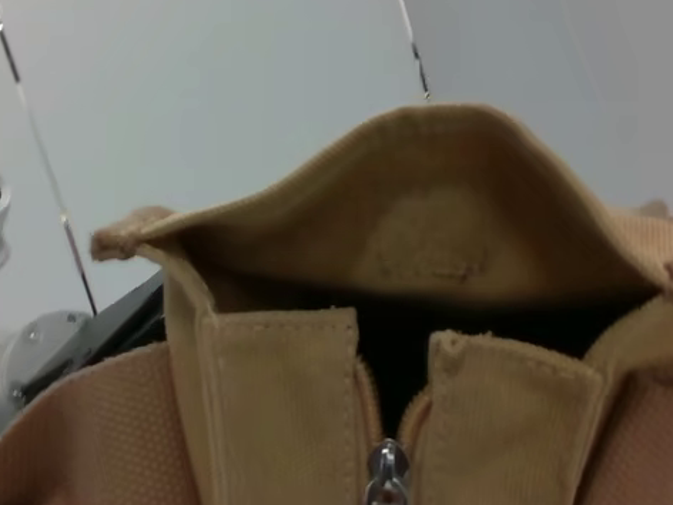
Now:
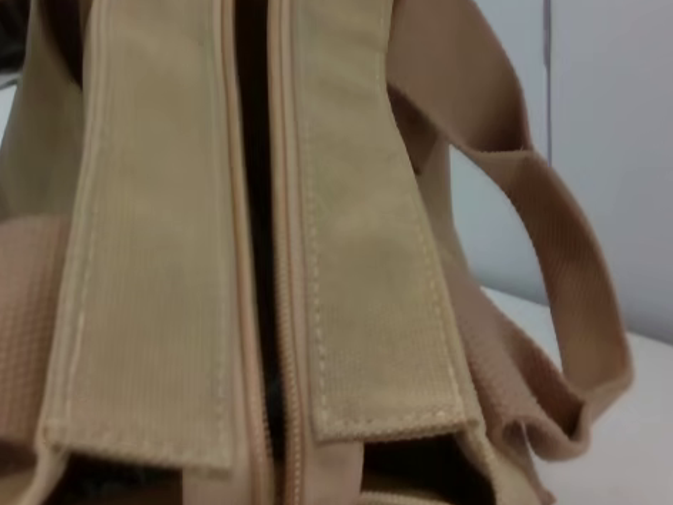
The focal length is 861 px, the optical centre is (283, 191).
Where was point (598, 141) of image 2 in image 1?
out of view
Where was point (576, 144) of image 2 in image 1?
out of view
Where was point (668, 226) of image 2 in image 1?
out of view
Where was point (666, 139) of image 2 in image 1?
out of view
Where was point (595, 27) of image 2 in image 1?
out of view
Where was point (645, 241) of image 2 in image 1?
out of view
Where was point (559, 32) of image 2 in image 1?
out of view
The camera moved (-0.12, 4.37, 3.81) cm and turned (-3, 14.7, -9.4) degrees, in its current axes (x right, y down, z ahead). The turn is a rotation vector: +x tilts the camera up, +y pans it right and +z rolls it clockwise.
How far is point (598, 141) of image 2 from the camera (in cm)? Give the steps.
Match in image 1: out of view, so can't triangulate
Estimated depth ≈ 54.0 cm
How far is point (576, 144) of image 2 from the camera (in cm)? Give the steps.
Match in image 1: out of view, so can't triangulate
Estimated depth ≈ 55.5 cm
